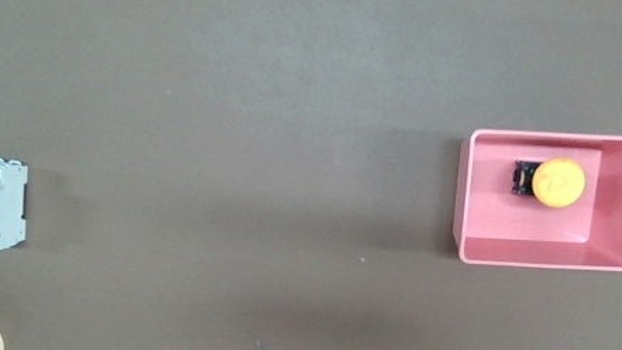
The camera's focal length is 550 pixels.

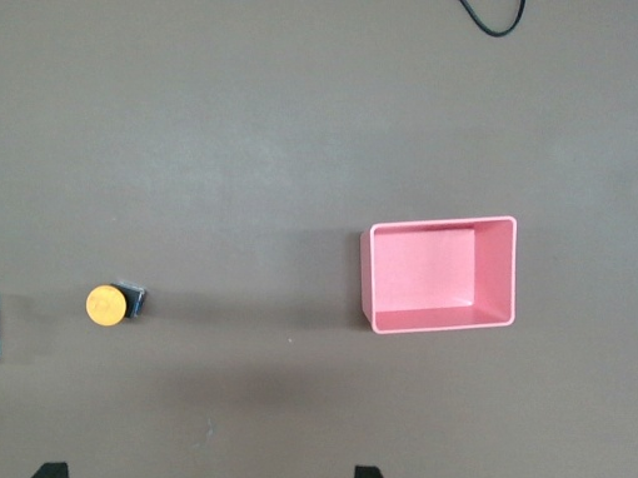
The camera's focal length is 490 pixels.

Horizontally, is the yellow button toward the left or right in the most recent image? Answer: left
